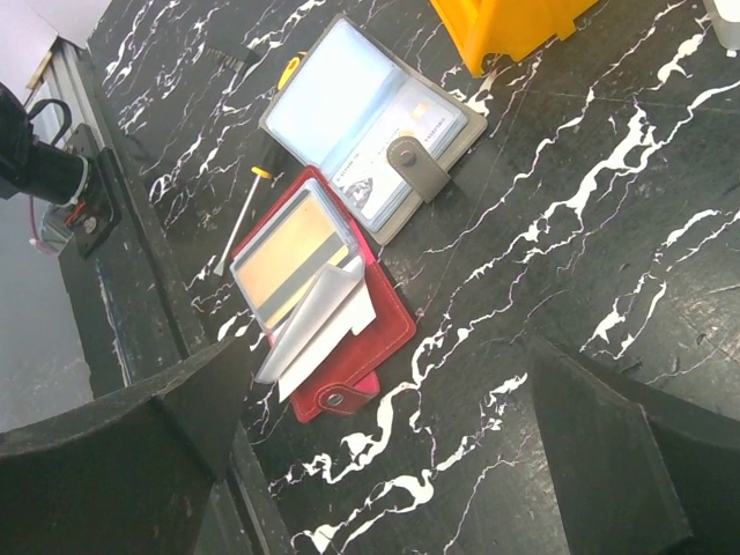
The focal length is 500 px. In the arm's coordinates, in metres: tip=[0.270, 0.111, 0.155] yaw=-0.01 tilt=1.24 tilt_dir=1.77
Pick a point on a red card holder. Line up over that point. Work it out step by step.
Red card holder: pixel (340, 387)
Going straight down, the gripper lands at: (518, 385)
Offset right in the image ~ -0.090 m
Offset up in the image ~ 0.002 m
Image right, in the arm's axes = (cos(yaw), sin(yaw)) = (cos(-0.01), sin(-0.01)) = (1.000, -0.010)
Image up, in the arm's axes = (-sin(yaw), cos(yaw)) = (0.010, 1.000)
Move = offset right * image right + offset up * image up = -0.090 * (1.000, -0.010) + 0.002 * (0.010, 1.000) = (-0.090, 0.003) m
Goal = tip + move = (0.270, 0.111) + (-0.090, 0.003) = (0.180, 0.114) m
Distance to move = sqrt((-0.090)**2 + 0.003**2) = 0.090 m
Lined up to begin with (within 0.02 m)? 0.090 >= 0.02, so no
